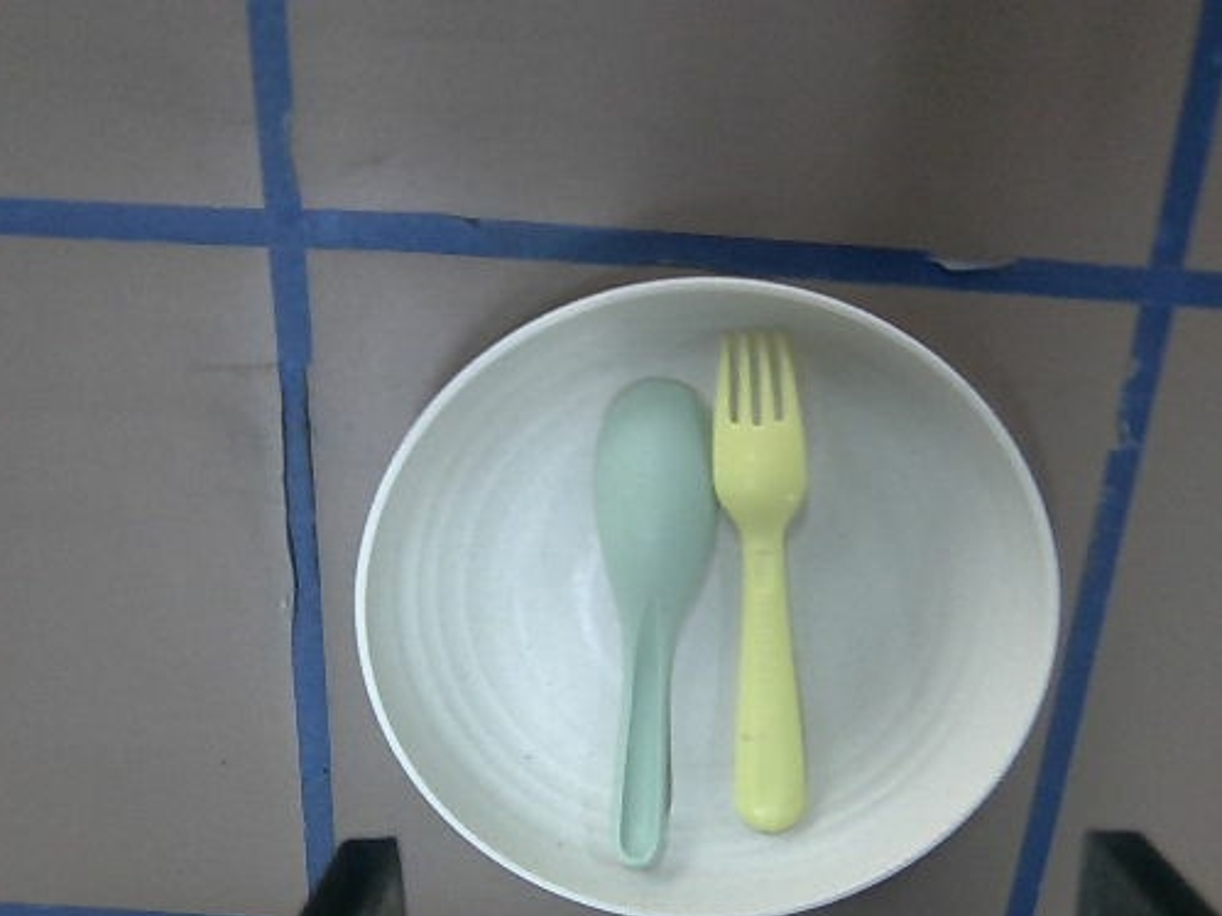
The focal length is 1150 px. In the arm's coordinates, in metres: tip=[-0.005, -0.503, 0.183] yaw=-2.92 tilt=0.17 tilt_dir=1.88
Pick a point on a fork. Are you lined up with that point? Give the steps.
Fork: pixel (760, 434)
Going straight down, the gripper lands at: (700, 492)
Error right in the image ≈ 0.016 m
Error up in the image ≈ 0.017 m
Image right, in the arm's axes = (cos(yaw), sin(yaw)) = (cos(-2.92), sin(-2.92)) = (-0.976, -0.220)
Image up, in the arm's axes = (-sin(yaw), cos(yaw)) = (0.220, -0.976)
Move = error right × image right + error up × image up = 0.016 × (-0.976, -0.220) + 0.017 × (0.220, -0.976) = (-0.012, -0.020) m
New position = tip + move = (-0.005, -0.503) + (-0.012, -0.020) = (-0.017, -0.523) m
Length of the move = √((-0.012)² + (-0.020)²) = 0.023 m
Lined up (within 0.02 m)? 0.023 ≥ 0.02, so no
